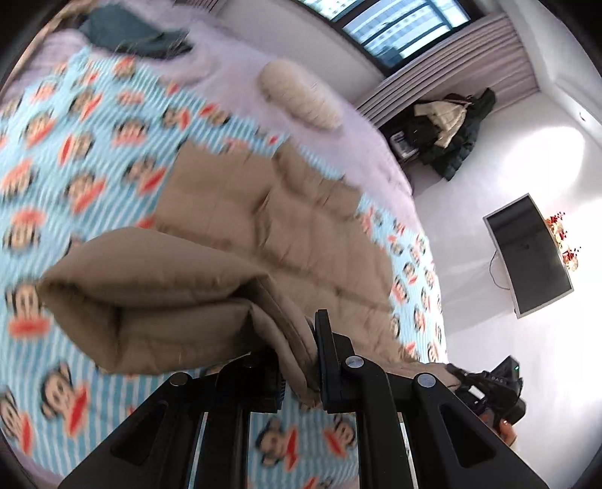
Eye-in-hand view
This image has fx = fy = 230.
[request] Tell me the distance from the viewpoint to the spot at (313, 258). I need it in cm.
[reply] 40.7 centimetres
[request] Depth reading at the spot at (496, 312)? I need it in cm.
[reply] 103.1 centimetres
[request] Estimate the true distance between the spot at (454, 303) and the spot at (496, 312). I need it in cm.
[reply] 32.7 centimetres
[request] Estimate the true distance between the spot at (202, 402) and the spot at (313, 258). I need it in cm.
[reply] 35.3 centimetres
